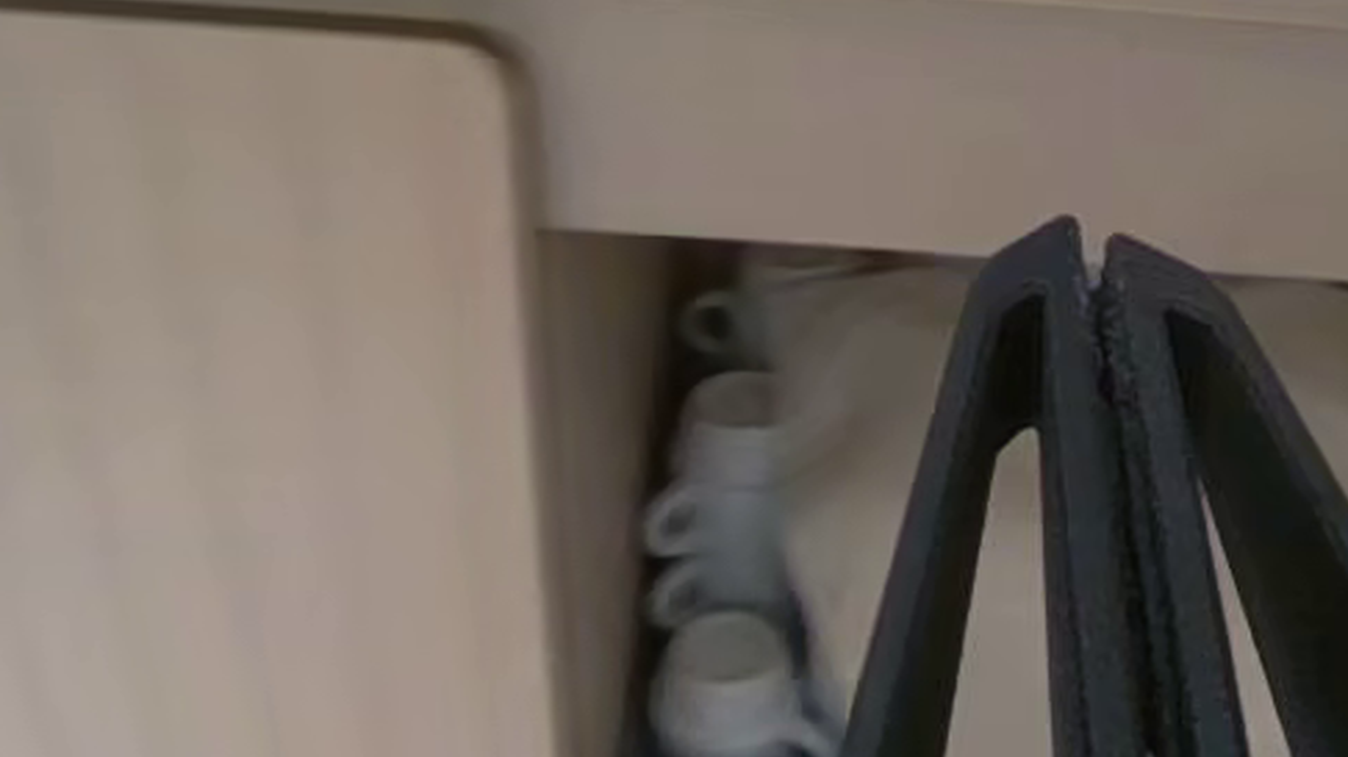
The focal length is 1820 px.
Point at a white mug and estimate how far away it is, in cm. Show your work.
Location: (730, 716)
Endpoints: (650, 690), (802, 690)
Apparent size = 802 - 650 = 152 px
True size ~ 7.3 cm
Depth = focal length * true size / apparent size = 1820 * 7.3 / 152 = 87.4 cm
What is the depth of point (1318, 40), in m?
0.543
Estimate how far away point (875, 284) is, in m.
0.871
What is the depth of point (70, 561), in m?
0.653
